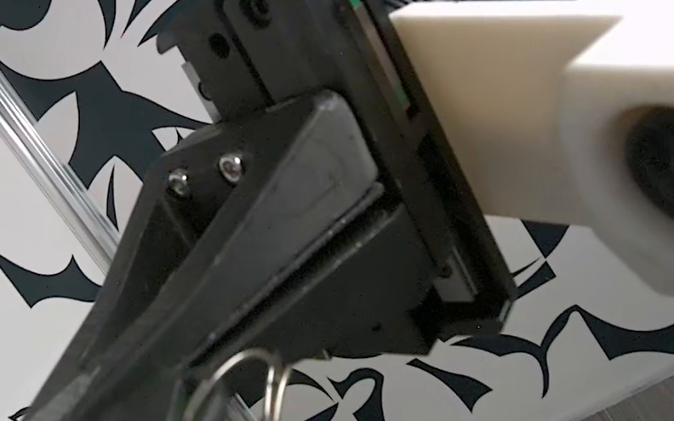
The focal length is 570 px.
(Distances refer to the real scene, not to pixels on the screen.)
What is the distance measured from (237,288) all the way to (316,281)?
16 millimetres

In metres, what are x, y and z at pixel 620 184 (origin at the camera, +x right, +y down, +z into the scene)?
(0.039, -0.004, 0.087)

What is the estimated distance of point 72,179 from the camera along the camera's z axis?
738 millimetres

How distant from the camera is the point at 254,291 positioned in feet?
0.34

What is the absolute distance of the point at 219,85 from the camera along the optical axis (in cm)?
13.4

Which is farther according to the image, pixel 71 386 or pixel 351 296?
pixel 351 296

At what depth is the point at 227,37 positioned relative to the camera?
0.12 meters

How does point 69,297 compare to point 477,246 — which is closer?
point 477,246

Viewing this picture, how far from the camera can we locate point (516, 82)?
110 millimetres

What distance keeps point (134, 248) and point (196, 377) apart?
0.119ft

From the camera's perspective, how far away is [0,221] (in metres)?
0.62

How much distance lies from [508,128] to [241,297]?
0.06 m

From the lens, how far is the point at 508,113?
0.383 ft

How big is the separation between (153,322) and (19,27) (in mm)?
727

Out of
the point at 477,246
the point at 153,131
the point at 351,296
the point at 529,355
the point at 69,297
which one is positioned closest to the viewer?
the point at 351,296

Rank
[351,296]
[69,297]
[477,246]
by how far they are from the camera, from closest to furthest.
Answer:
[351,296] < [477,246] < [69,297]

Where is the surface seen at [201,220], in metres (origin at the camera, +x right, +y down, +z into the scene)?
(-0.032, 0.002, 0.133)

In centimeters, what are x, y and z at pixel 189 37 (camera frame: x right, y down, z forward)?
(-3.6, -4.0, 13.3)

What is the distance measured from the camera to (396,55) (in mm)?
125

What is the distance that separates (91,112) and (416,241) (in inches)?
27.20

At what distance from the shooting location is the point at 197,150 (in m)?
0.13

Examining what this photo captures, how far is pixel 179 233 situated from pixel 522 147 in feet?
0.25

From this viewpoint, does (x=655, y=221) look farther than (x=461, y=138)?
No
